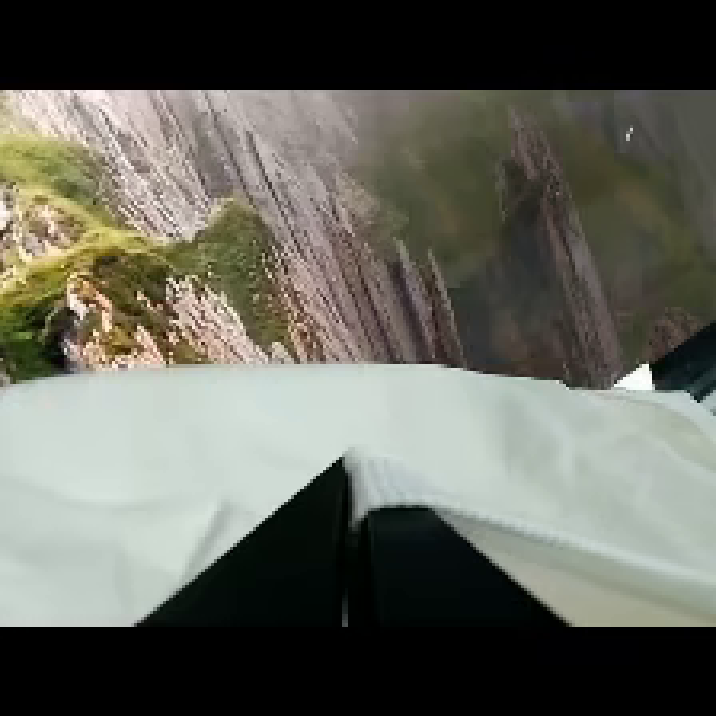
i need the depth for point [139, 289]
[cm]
Roughly 39.0cm.

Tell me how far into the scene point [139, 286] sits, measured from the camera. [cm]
39.0cm.

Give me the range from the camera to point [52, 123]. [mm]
Its depth is about 368mm.

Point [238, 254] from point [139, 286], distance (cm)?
About 5.9cm apart.

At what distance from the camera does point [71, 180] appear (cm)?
It's roughly 37.3cm from the lens.

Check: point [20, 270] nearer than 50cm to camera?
Yes.

